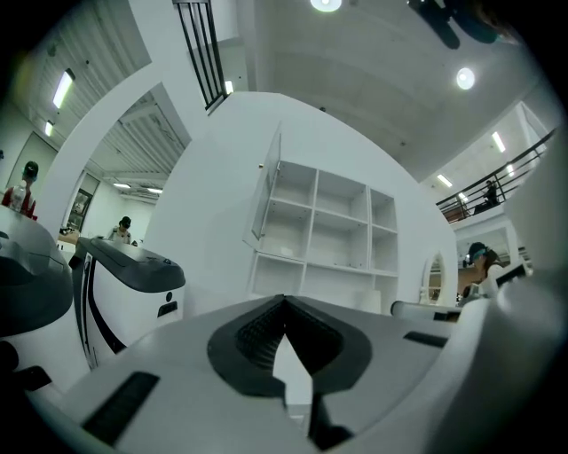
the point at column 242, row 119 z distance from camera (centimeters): 140.1
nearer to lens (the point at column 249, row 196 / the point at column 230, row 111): point at column 249, row 196
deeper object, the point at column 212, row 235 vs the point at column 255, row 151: point at column 255, row 151
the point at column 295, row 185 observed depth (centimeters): 110.9
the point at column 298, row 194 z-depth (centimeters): 109.1
